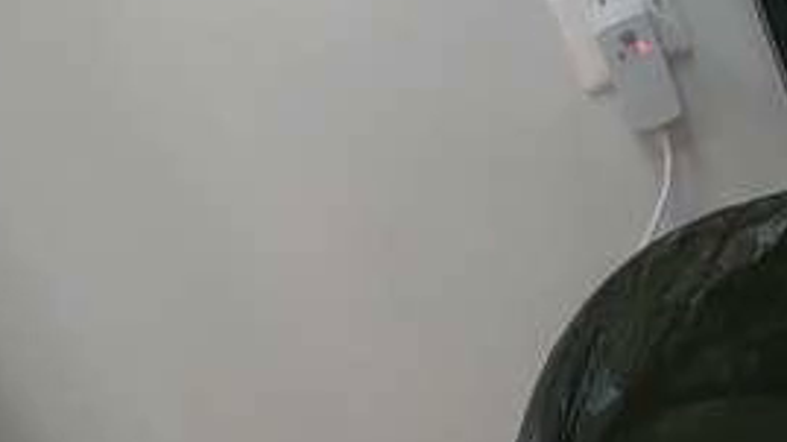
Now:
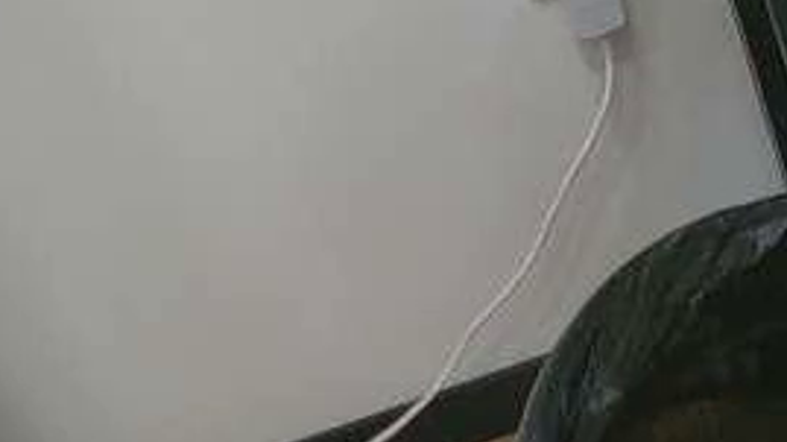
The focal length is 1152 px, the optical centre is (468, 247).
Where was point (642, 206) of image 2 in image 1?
hidden
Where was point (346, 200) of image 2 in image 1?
[411, 297]
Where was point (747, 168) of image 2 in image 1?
out of view
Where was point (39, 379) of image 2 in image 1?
out of view
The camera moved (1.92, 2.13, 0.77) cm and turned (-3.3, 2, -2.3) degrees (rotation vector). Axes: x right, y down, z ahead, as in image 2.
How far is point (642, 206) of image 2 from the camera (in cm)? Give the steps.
Match in image 1: hidden, so can't triangulate
Estimated depth ≈ 94.0 cm
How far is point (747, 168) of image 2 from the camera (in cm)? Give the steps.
Match in image 1: out of view, so can't triangulate
Estimated depth ≈ 92.8 cm
